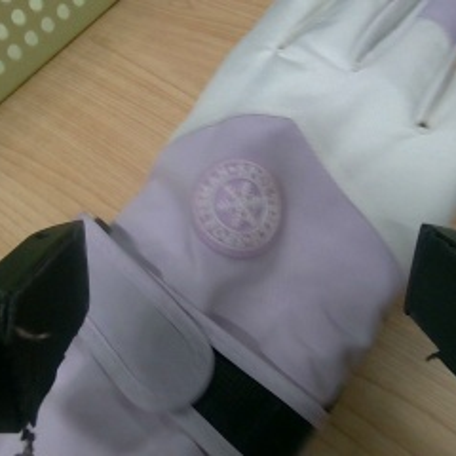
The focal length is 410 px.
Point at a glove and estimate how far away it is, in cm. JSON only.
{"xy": [331, 149], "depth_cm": 12.9}
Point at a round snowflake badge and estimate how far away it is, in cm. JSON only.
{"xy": [236, 194], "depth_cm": 12.2}
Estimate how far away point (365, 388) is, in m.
0.16
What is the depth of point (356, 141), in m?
0.13
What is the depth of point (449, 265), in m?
0.08
